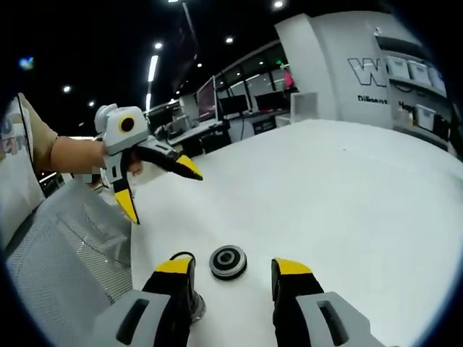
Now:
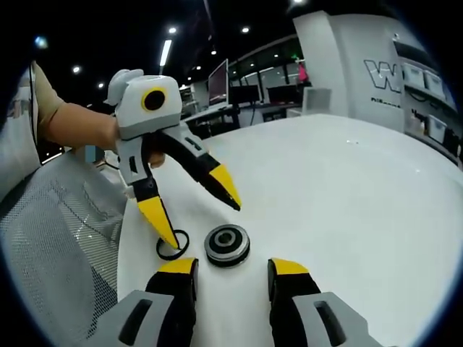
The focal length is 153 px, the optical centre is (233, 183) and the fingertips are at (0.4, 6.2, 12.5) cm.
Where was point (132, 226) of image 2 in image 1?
[138, 248]
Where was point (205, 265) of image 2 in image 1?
[211, 280]
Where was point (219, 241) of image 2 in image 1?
[221, 260]
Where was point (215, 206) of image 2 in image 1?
[214, 224]
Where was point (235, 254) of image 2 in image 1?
[236, 269]
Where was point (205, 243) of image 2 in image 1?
[210, 263]
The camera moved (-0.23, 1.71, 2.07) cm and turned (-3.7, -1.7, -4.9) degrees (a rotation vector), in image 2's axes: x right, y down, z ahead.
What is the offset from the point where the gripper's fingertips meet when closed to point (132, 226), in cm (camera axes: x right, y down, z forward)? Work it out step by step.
Same point in image 1: (138, 248)
Lens distortion: too large to triangulate
Depth ≈ 20.0 cm
Right of the camera ≈ -16.3 cm
Down from the camera ≈ 6.9 cm
From the fingertips = (right, down, depth) - fingertips = (-16.3, 6.9, 20.0) - (0.4, 6.2, 12.5) = (-16.7, 0.7, 7.5) cm
Between the fingers? no
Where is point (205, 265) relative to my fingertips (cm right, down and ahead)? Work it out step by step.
Same point in image 1: (211, 280)
Lens distortion: too large to triangulate
Depth ≈ 13.2 cm
Right of the camera ≈ -2.7 cm
Down from the camera ≈ 8.0 cm
From the fingertips = (right, down, depth) - fingertips = (-2.7, 8.0, 13.2) - (0.4, 6.2, 12.5) = (-3.1, 1.8, 0.7) cm
Between the fingers? no
